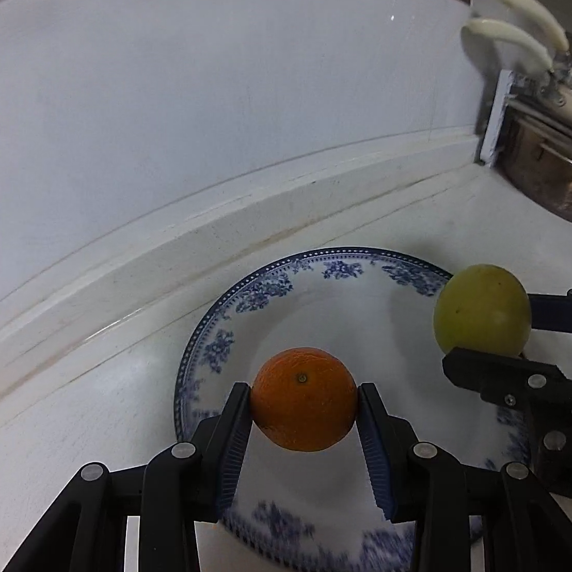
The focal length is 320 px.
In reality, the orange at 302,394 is 3.6 cm wide.
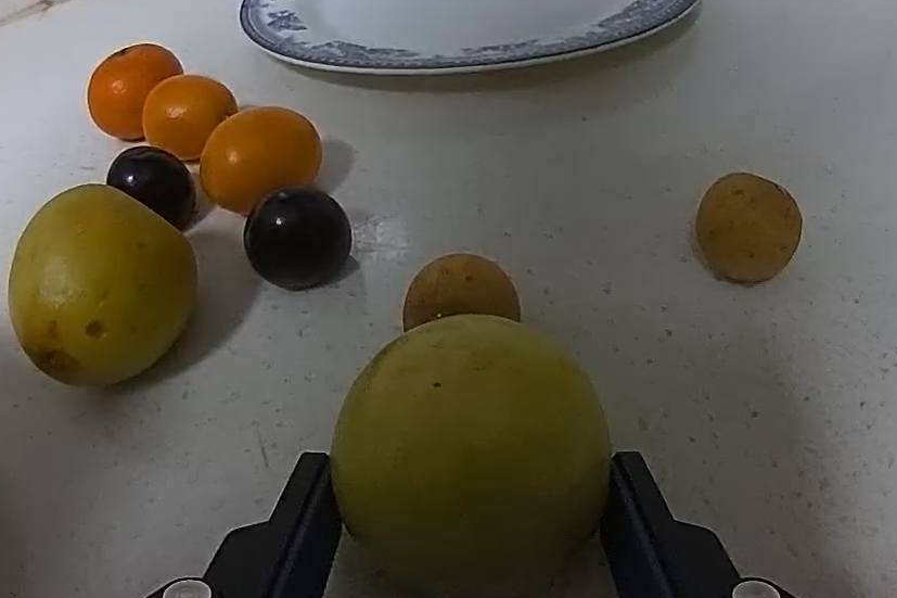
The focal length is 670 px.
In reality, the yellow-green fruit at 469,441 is 4.4 cm wide.
